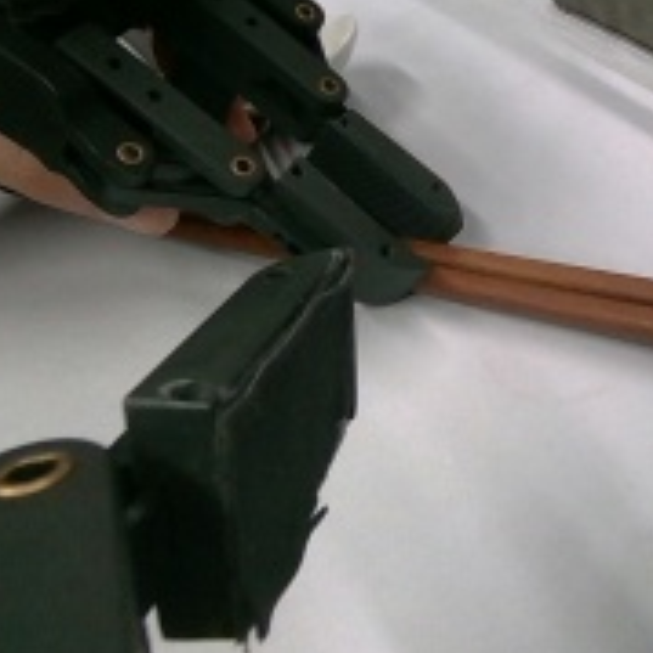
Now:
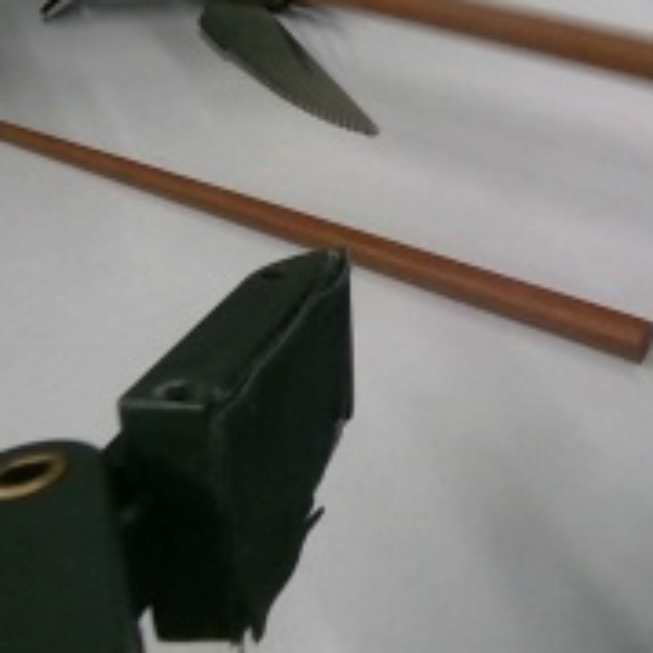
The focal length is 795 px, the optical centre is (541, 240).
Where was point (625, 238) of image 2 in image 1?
[615, 426]
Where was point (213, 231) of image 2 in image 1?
hidden
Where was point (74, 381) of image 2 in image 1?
hidden
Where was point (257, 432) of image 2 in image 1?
on the gripper
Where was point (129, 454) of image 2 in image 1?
on the gripper
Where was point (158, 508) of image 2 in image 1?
on the gripper
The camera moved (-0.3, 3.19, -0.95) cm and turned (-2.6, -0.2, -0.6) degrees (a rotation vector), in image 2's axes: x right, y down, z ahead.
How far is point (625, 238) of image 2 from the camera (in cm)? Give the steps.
In image 1: (615, 426)
Lens distortion: small
Corrected for the turn = (615, 426) rotated by (2.6, 0.2, 0.6) degrees = (615, 389)
Disparity in y = 389 − 238 = 151 px
Pixels from centre = 389 − 240 = 149 px
Depth = (focal length × move down − pixels from centre × move ahead) ÷ disparity = (795 × 3.19 − 149 × (-0.95)) ÷ 151 = (2536.05 − (-141.55)) ÷ 151 = 2677.6 ÷ 151 = 17.7 cm
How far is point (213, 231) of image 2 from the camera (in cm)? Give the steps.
In image 1: hidden, so can't triangulate
Depth by eye ≈ 19.9 cm
